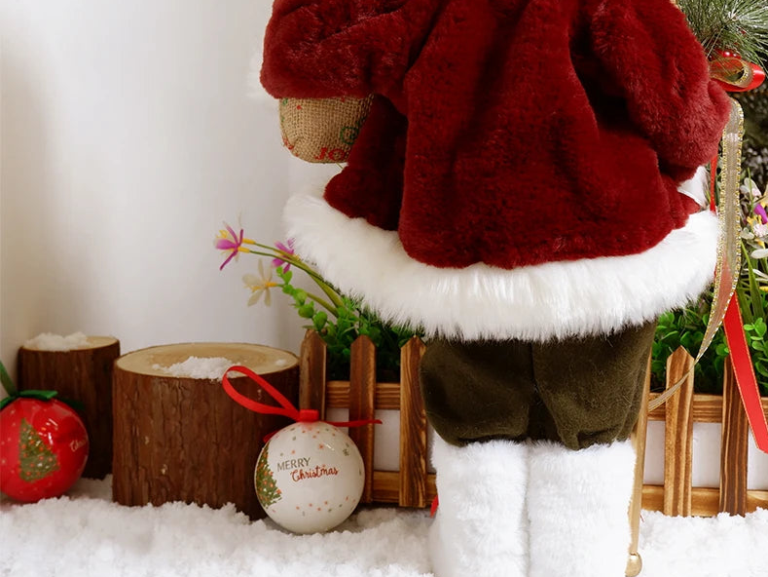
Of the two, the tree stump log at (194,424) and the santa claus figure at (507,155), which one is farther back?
The tree stump log.
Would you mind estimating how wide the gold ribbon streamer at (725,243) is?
Approximately 0.010 m.
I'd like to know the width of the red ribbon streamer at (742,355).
Approximately 0.010 m.
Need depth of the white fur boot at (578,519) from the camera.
Approximately 0.776 m.
